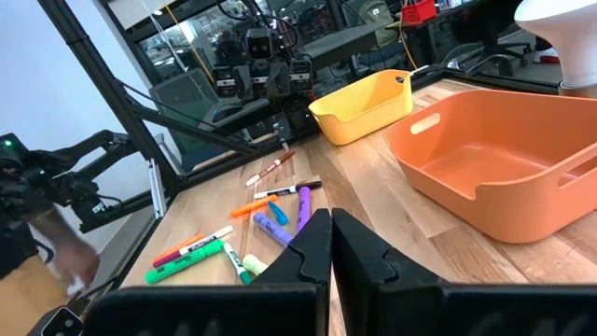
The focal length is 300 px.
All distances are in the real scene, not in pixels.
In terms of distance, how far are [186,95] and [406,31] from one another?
1940 millimetres

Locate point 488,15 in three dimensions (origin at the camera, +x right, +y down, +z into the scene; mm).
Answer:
(1515, -1261, 2476)

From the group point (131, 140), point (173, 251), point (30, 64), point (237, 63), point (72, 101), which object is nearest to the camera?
point (173, 251)

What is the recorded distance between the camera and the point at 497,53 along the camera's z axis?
2659mm

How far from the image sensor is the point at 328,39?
1.313 meters

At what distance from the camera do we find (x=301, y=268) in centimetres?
6.5

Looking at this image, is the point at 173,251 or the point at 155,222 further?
the point at 155,222

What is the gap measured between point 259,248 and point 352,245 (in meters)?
0.359

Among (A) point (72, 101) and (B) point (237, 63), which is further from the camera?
(A) point (72, 101)

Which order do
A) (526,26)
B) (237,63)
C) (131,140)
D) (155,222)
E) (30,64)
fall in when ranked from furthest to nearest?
(30,64), (131,140), (155,222), (237,63), (526,26)

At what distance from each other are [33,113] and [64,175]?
221.2 centimetres

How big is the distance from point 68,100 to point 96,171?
2374 mm

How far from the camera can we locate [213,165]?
807 millimetres

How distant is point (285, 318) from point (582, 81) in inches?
15.90

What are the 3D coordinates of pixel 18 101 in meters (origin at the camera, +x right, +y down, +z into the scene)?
(-2.131, -0.497, 2.231)

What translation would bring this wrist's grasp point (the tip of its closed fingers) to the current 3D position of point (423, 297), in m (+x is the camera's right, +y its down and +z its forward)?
(0.005, -0.001, -0.069)

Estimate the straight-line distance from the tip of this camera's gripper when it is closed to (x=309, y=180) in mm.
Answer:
428

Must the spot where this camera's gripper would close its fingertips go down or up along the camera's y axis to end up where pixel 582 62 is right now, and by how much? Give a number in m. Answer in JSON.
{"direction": "up", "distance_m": 0.123}

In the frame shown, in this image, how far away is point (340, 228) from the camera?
0.087m

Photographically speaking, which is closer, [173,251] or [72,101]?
[173,251]

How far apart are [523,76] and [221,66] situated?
288.2cm

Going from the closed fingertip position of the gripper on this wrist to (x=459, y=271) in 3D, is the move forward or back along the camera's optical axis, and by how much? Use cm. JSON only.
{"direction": "forward", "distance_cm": 15.4}

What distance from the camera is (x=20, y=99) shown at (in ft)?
7.361

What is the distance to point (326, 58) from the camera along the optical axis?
105.1 cm

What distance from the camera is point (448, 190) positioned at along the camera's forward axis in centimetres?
29.3

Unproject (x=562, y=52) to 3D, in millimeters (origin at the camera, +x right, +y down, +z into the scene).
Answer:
(257, -115, 299)

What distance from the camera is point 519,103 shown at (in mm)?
335
